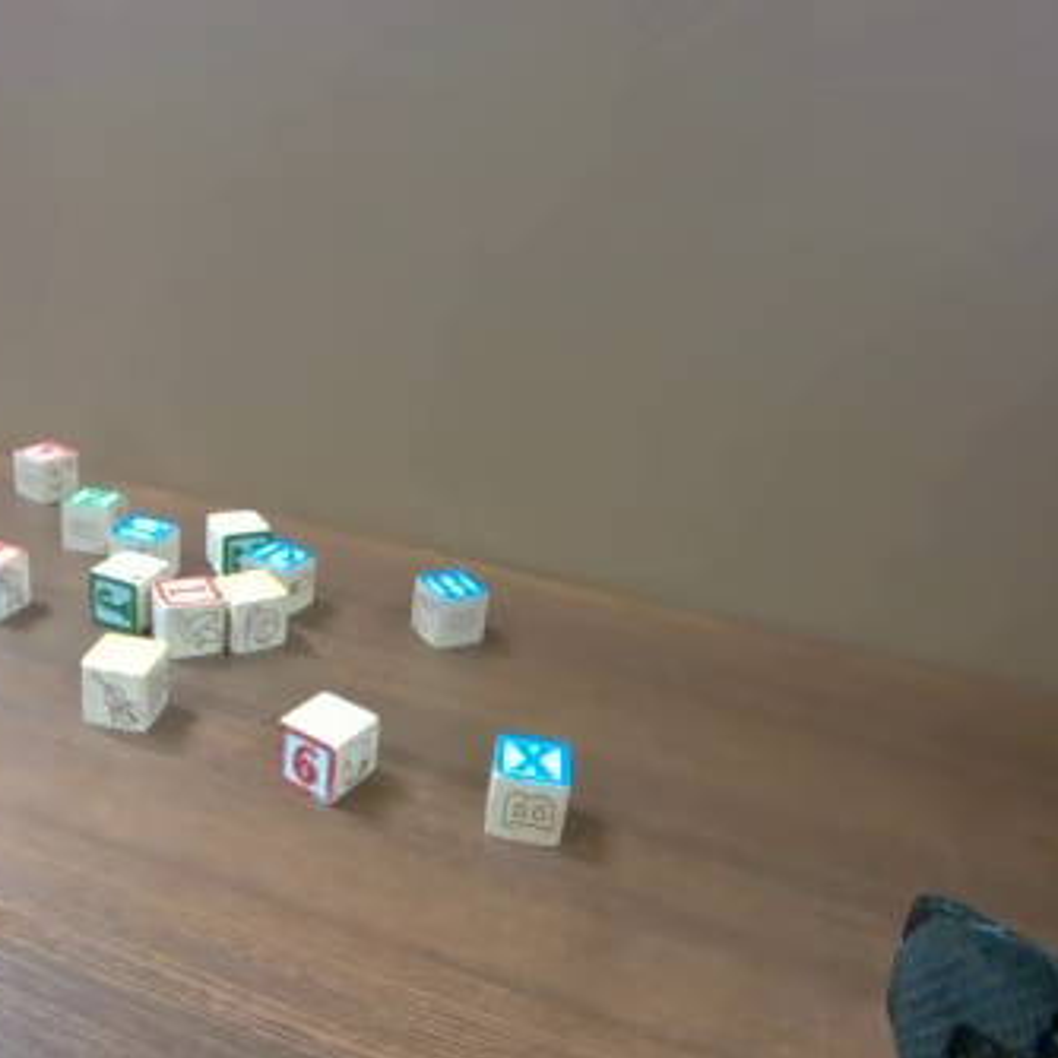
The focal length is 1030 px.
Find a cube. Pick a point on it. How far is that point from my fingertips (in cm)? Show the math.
Where the fingertips would meet: at (396, 945), depth ≈ 9.5 cm
Cube: at (327, 726), depth ≈ 41.4 cm
Ahead = object depth - fingertip depth = 41.4 - 9.5 = 31.9 cm
Right of the fingertips ≈ -2.8 cm
Down from the fingertips ≈ 2.9 cm
Distance = √(ahead² + right² + down²) = √(31.9² + (-2.8)² + 2.9²) = 32.2 cm
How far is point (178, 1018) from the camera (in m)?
0.314
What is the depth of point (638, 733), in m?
0.487
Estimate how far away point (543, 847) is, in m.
0.404
